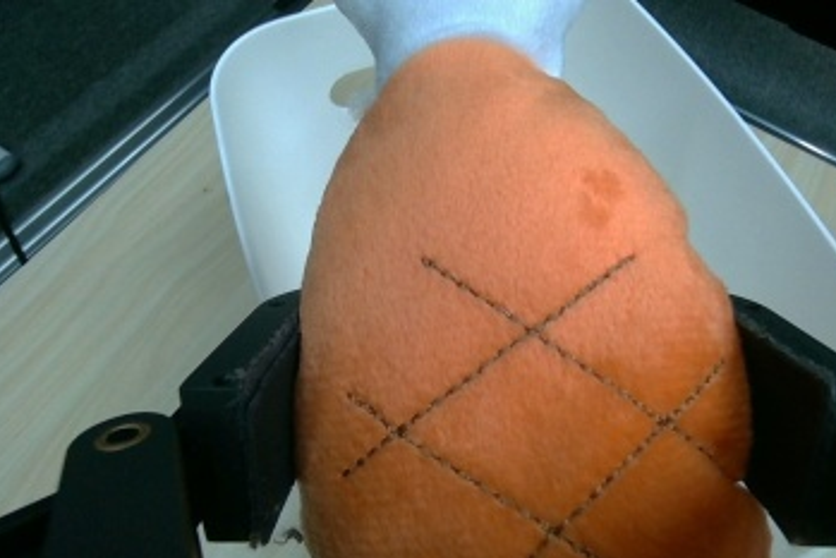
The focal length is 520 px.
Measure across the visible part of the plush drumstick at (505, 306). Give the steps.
True size ~ 6.2 cm
Opposite edges: (303, 306), (729, 306)
Size in pixels = 729 - 303 = 426 px
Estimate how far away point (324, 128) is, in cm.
27.3
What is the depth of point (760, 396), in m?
0.075
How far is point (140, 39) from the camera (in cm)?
126.4
